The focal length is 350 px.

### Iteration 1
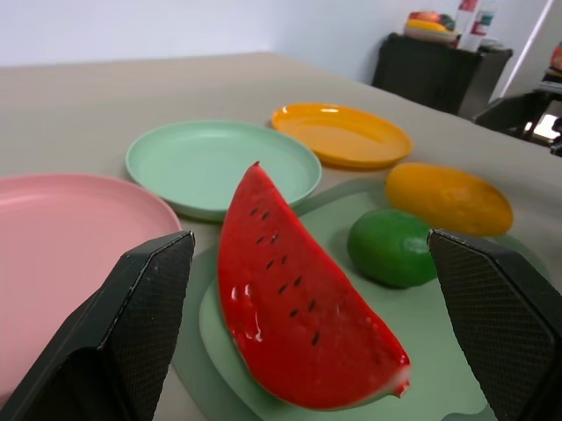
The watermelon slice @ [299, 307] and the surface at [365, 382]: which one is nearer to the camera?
surface at [365, 382]
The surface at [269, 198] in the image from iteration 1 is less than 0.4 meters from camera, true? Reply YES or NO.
YES
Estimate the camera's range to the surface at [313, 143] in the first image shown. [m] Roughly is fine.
0.46

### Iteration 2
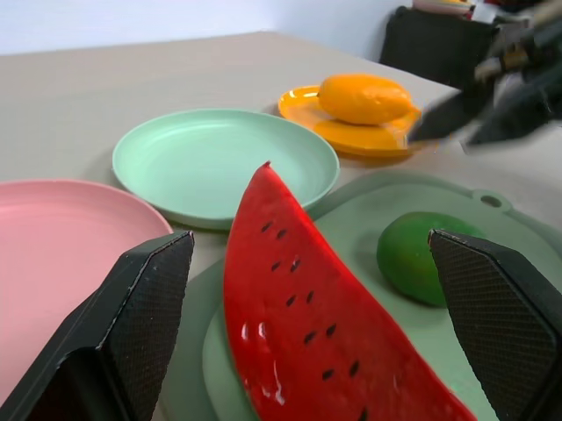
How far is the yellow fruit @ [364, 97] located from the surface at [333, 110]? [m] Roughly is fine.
0.04
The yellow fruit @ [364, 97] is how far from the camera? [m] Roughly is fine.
0.41
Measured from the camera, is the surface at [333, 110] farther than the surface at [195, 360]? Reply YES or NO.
YES
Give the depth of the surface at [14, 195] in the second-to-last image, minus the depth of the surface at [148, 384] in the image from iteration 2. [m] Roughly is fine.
0.20

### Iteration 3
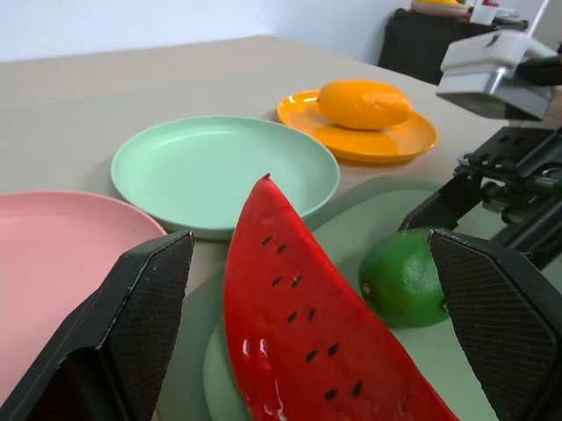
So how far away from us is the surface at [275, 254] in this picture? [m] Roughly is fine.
0.16
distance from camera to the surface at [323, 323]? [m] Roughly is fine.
0.12
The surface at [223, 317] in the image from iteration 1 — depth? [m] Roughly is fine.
0.21

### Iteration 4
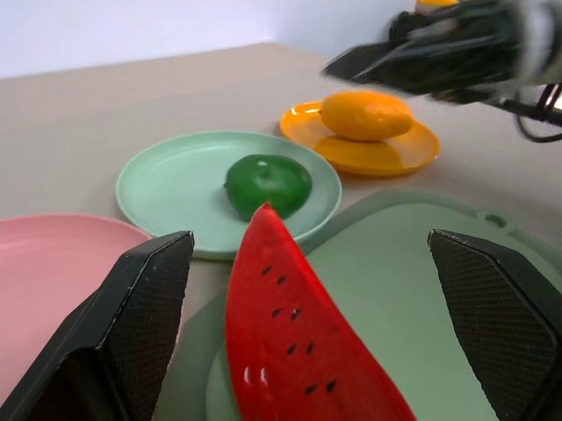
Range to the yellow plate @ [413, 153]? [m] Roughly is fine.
0.40
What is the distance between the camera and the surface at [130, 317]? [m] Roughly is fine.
0.06
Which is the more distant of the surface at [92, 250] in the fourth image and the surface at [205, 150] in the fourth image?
surface at [205, 150] in the fourth image
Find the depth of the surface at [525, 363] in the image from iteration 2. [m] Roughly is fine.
0.06
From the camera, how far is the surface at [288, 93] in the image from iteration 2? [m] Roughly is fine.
0.46
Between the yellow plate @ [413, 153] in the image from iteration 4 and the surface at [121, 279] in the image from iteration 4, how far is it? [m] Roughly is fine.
0.39
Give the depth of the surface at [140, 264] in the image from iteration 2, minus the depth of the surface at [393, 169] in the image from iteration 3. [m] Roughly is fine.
-0.30
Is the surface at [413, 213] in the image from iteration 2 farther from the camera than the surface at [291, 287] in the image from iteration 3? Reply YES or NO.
YES
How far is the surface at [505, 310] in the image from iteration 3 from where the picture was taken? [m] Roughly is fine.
0.07
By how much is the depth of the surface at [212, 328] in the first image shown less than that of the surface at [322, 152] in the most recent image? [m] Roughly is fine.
0.19
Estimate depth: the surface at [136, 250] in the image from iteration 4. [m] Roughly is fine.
0.08
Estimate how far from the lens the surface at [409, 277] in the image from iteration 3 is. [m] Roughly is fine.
0.17
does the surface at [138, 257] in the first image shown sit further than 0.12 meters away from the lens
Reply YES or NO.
NO
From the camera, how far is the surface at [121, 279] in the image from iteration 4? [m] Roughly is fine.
0.07
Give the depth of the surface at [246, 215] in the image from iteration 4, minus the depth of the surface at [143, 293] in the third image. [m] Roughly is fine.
0.21
